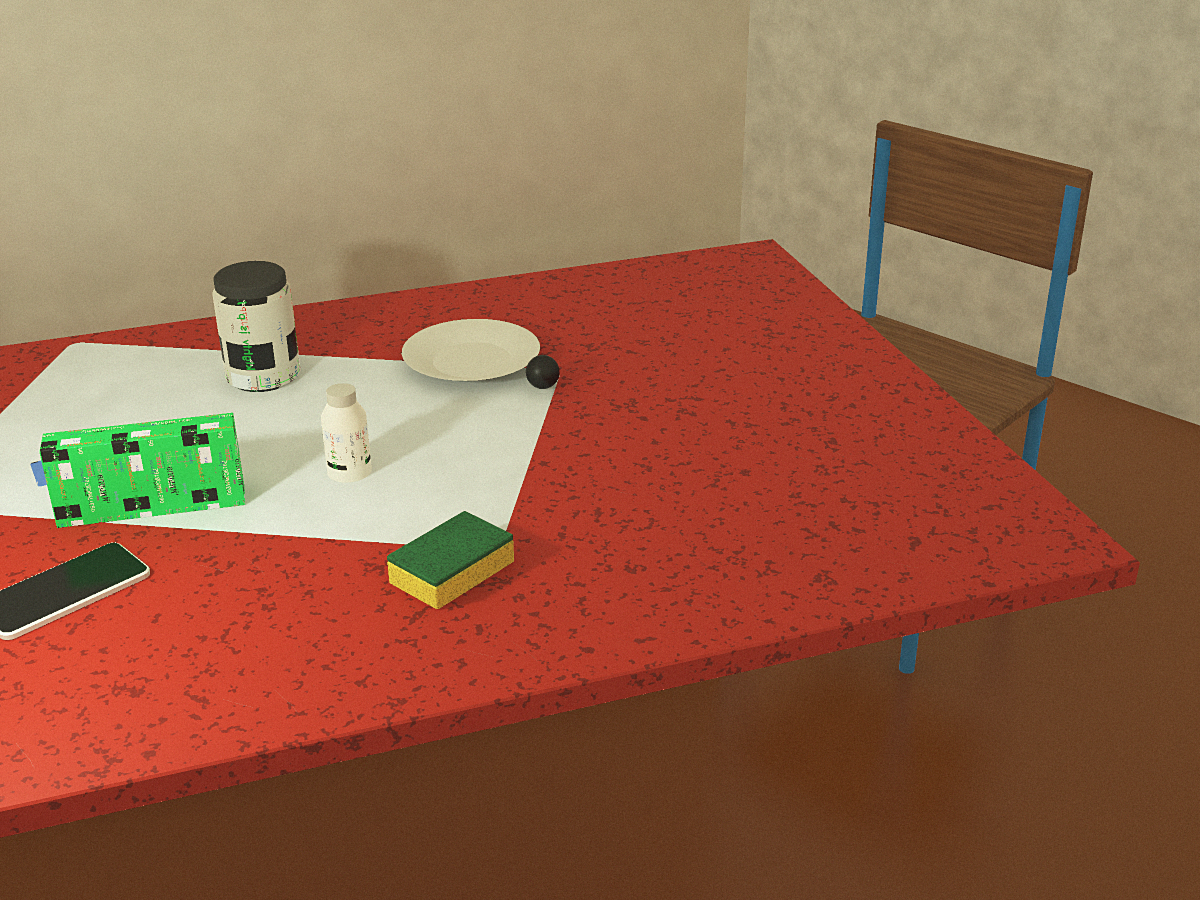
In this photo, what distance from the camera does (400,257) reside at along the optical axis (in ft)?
6.90

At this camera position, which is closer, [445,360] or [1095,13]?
[445,360]

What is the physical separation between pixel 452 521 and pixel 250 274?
0.46 metres

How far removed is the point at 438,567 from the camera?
4.463 ft

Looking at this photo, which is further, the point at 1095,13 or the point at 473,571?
the point at 1095,13

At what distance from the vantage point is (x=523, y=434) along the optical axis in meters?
1.64

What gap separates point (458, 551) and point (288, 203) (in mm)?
819

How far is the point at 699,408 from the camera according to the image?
168.5 cm

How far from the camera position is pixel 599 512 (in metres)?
1.50

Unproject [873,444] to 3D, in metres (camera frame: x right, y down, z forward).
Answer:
(0.299, -0.006, 1.612)

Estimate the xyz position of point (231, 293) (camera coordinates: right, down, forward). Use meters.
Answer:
(-0.415, -0.176, 1.662)

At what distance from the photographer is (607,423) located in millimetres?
1657

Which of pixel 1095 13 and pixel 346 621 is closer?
pixel 346 621

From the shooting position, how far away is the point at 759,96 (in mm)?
3971

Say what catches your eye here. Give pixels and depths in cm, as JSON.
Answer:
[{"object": "box", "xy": [143, 469], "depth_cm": 146.8}, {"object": "ball", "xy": [542, 371], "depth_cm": 170.2}]

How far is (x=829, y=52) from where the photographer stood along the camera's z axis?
3.77 meters

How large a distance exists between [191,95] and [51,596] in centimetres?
80.1

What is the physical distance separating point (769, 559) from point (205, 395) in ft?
2.33
